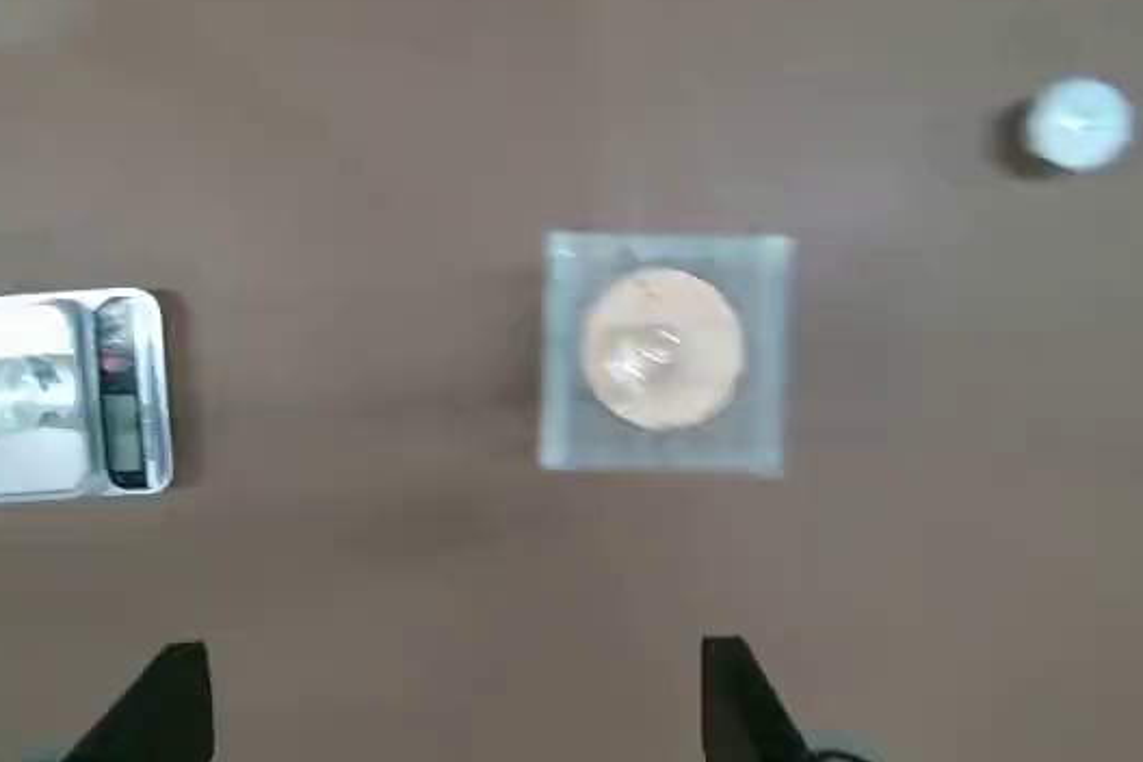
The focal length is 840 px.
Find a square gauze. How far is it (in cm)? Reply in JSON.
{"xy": [572, 351], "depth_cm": 44.8}
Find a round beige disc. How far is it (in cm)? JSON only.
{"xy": [702, 310], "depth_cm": 43.3}
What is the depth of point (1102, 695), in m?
0.541
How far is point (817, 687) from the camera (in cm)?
56.6
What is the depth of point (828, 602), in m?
0.562
